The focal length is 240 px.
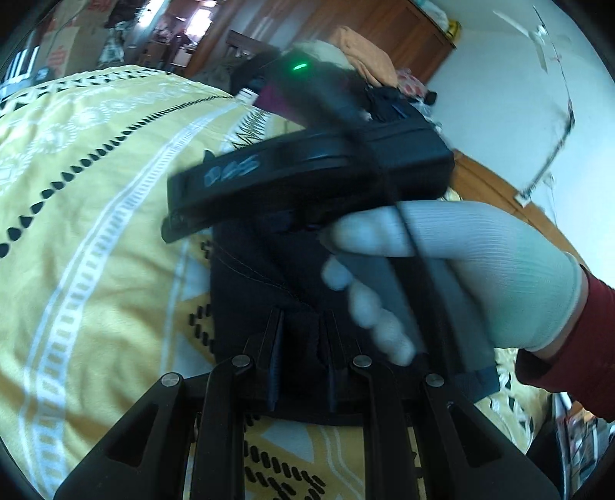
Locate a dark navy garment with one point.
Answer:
(250, 277)

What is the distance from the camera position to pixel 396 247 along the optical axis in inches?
3.25

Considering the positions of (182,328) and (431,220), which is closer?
(431,220)

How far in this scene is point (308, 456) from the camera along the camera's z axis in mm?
106

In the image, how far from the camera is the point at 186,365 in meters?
0.112

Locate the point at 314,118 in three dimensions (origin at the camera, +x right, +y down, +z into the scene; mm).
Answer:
(4, -60, 91)

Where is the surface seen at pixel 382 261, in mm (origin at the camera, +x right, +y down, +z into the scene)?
(37, 3, 108)

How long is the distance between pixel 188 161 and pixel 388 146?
0.289 metres

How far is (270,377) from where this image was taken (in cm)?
7.0

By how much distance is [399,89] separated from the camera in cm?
137.3

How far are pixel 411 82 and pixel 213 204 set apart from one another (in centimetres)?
211.5

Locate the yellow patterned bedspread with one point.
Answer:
(96,230)

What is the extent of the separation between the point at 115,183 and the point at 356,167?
0.230 m

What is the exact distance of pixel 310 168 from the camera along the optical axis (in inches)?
3.18

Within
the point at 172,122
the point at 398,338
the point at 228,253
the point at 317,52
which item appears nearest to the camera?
the point at 398,338

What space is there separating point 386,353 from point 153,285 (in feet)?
0.491

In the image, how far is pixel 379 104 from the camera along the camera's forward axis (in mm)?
1303

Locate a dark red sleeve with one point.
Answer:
(588, 351)

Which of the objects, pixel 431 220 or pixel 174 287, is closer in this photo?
pixel 431 220

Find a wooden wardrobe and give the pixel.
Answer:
(396,27)

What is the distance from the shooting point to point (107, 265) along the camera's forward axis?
4.67 inches
